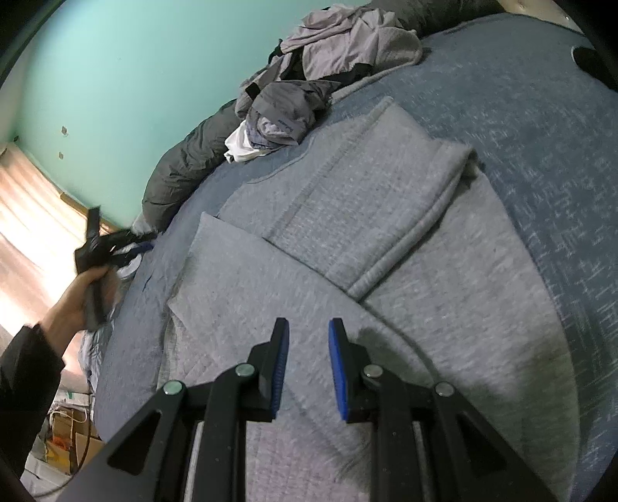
the point at (318, 216) depth value - 24.2 cm
the point at (307, 66) depth from viewpoint - 48.9 cm
viewer distance to the point at (132, 412) - 33.4 cm
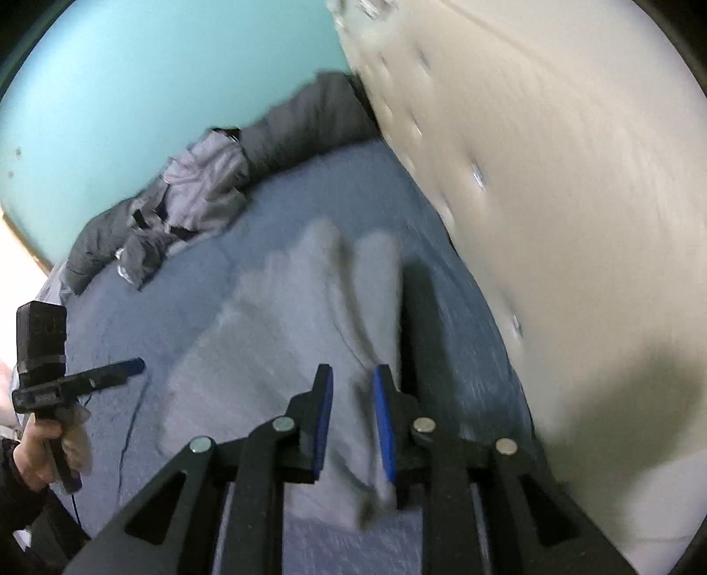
the point at (471, 388) depth value - 23.5 cm
the point at (499, 170) depth from viewpoint - 15.2 cm
viewer distance to the point at (399, 150) - 51.9 cm
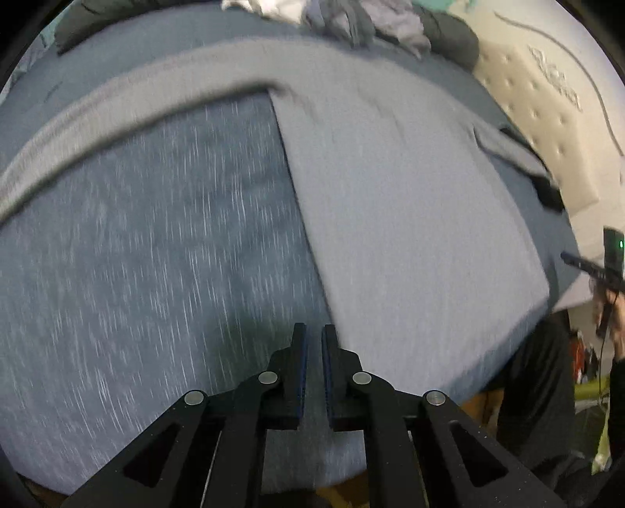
the point at (264, 206) depth value - 20.2 cm
the point at (126, 374) depth from viewpoint - 12.3 cm
viewer distance to the point at (347, 369) - 8.8 cm
